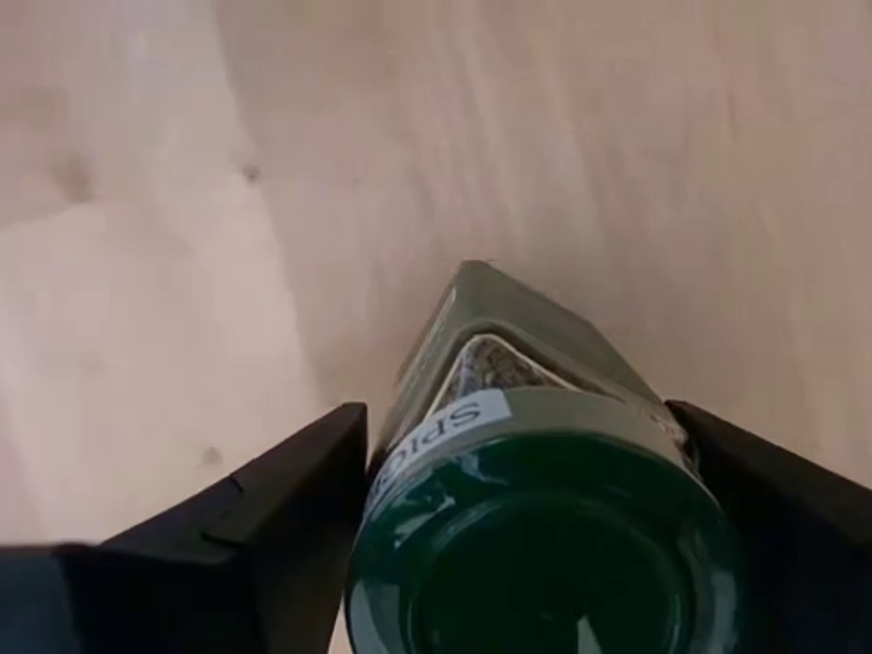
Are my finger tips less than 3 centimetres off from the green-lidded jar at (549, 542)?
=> no
